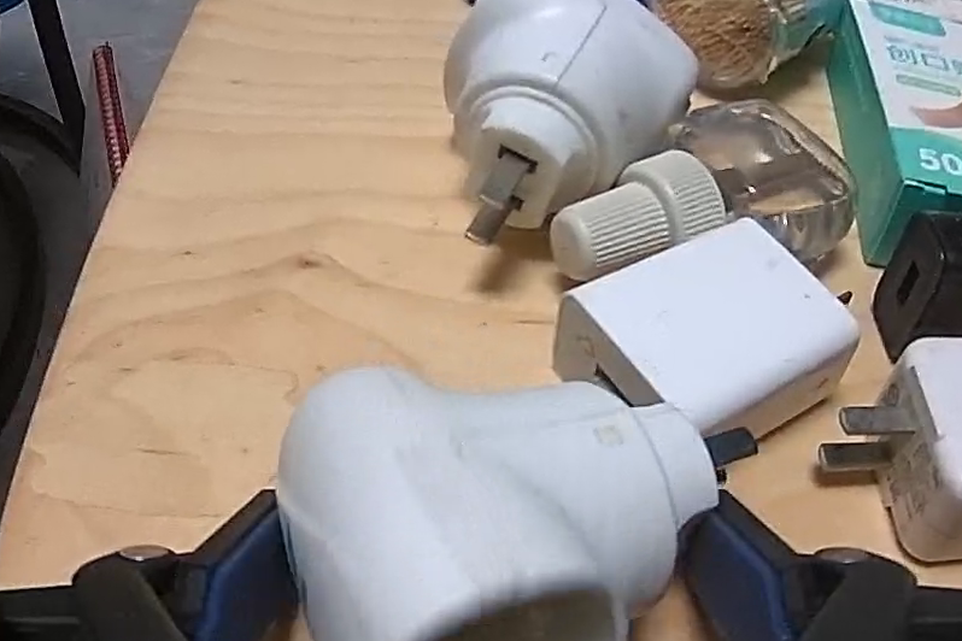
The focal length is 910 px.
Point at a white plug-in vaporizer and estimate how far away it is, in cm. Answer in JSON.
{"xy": [490, 544], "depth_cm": 10.9}
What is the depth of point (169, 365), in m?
0.191
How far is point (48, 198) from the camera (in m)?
0.763
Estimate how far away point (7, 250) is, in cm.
71.1
